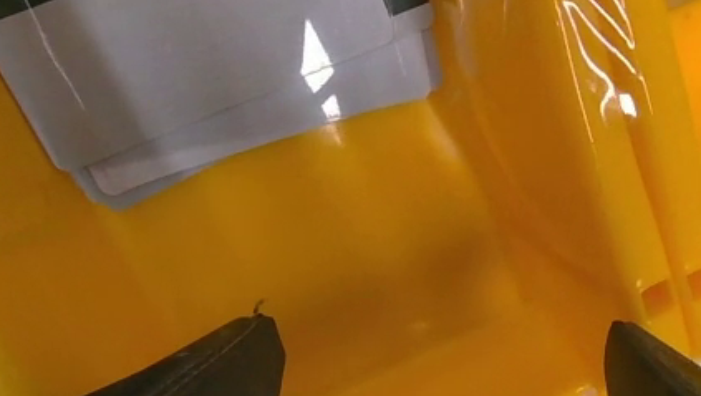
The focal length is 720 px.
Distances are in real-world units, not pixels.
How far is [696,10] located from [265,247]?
14.3 centimetres

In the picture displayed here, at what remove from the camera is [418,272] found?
21.0cm

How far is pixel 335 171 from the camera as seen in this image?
0.201 metres

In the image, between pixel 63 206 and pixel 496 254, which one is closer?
pixel 63 206

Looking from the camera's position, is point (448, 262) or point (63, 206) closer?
point (63, 206)

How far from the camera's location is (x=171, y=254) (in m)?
0.200

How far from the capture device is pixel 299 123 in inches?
7.74

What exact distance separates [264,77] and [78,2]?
0.045 metres

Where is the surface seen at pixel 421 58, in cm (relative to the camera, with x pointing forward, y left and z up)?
(19.7, -2.0, 3.7)

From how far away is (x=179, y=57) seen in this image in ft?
0.621

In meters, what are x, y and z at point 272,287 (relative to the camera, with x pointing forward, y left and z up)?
(0.206, 0.021, -0.025)

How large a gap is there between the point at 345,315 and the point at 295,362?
0.020 meters

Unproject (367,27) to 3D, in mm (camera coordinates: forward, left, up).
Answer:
(193, -5, 44)

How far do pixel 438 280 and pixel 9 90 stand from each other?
0.120m

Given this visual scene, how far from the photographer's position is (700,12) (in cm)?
20.5

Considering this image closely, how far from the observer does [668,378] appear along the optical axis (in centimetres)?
9.8

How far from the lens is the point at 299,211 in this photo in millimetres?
202

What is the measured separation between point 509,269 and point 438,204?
31mm

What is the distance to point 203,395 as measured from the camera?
0.110 meters
